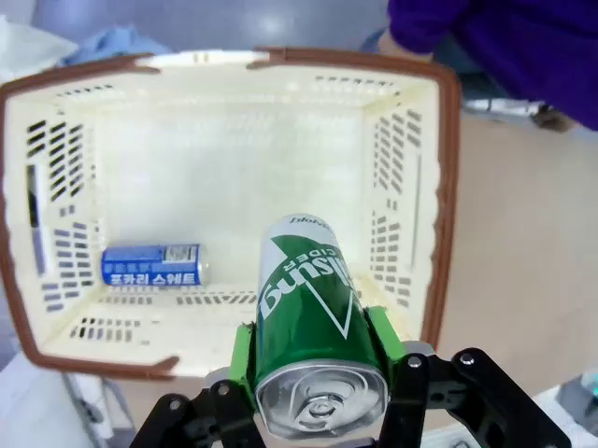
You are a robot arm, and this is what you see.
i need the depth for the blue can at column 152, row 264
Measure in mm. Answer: Roughly 372 mm.
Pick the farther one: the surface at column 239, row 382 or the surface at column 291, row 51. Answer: The surface at column 291, row 51.
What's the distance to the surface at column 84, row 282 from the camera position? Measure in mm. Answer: Roughly 337 mm.
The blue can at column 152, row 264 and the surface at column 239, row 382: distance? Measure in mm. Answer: Roughly 308 mm.
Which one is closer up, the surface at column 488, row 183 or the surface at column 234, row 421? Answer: The surface at column 234, row 421.
